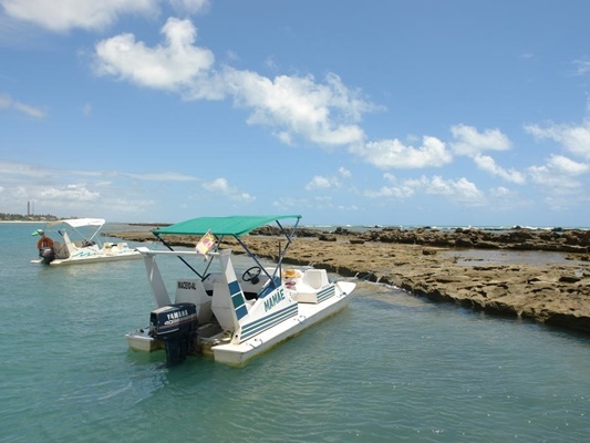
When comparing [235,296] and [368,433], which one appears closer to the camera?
[368,433]

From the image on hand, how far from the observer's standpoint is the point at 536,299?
1572 centimetres

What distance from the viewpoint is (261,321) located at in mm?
11738

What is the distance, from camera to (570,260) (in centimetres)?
3160

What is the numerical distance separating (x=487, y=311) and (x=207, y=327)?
991 centimetres

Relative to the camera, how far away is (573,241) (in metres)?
42.1

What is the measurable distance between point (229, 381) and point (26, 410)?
3.91 metres

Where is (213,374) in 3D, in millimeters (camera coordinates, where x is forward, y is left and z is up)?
(10235, 1843, -3459)

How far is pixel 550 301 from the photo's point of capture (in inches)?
597

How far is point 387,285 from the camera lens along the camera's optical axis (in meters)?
22.3

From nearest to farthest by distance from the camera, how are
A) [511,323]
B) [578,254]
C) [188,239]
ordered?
[511,323], [578,254], [188,239]

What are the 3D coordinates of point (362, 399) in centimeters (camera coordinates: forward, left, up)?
(889, -133, -350)

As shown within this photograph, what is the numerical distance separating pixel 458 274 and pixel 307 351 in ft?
40.8

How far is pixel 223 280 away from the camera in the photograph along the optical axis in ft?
35.8

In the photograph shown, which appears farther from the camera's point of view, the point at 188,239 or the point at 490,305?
the point at 188,239

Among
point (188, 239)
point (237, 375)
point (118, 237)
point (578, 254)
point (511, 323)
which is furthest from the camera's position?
point (118, 237)

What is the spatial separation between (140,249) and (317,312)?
5.97 m

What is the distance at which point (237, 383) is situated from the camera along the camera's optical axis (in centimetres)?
978

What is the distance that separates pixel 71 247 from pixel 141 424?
1182 inches

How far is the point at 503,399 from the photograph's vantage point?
872 cm

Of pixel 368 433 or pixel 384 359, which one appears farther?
pixel 384 359

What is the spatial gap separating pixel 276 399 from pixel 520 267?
18608 mm

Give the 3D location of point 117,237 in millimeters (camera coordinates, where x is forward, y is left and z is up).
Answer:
(78971, 30632, -2812)
